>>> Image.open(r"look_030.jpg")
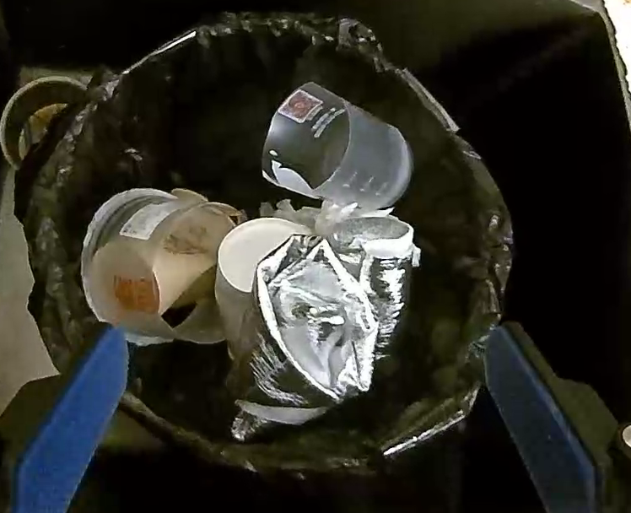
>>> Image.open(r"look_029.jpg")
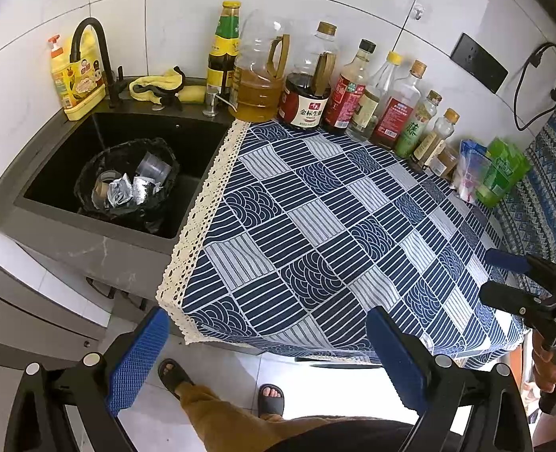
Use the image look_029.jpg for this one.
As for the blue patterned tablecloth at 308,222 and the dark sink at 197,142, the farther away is the dark sink.
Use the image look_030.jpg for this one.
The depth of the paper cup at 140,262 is 10 in.
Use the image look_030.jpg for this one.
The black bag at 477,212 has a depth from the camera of 11 in.
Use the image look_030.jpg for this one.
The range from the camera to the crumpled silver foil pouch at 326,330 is 10 in.
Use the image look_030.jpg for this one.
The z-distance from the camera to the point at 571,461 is 3 in.
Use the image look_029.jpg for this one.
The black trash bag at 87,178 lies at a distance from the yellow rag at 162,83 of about 12 in.
